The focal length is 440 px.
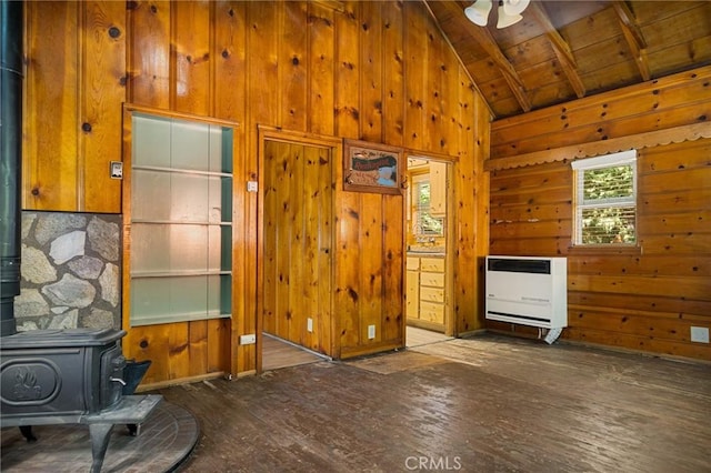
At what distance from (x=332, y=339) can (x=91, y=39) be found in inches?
119

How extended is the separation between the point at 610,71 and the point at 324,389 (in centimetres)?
413

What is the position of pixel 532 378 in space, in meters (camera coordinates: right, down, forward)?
(1.45, 1.16, 3.57)

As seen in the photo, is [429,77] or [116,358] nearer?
[116,358]

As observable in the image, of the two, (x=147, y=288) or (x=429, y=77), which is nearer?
(x=147, y=288)

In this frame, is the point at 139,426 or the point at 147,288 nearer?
the point at 139,426

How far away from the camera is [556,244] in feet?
16.1

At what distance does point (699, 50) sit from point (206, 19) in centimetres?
421

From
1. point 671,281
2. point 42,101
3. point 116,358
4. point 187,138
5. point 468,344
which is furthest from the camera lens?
point 468,344

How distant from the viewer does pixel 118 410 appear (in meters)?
2.06

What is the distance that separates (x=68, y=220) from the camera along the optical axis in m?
2.88

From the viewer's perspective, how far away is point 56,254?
9.28 ft

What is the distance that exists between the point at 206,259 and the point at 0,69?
1808mm

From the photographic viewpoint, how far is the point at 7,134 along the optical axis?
2059 millimetres

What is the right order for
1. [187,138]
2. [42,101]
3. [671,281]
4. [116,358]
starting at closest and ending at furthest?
[116,358], [42,101], [187,138], [671,281]

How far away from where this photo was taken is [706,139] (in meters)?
3.82

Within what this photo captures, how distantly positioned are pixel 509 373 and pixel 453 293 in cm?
157

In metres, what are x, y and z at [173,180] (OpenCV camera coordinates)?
(-1.39, -0.43, 3.35)

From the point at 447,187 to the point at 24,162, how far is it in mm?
4044

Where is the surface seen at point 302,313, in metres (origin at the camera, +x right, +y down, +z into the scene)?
(-0.56, 0.82, 4.62)

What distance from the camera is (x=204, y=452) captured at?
227 centimetres

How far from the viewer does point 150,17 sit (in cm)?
320

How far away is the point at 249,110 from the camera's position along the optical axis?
3631mm
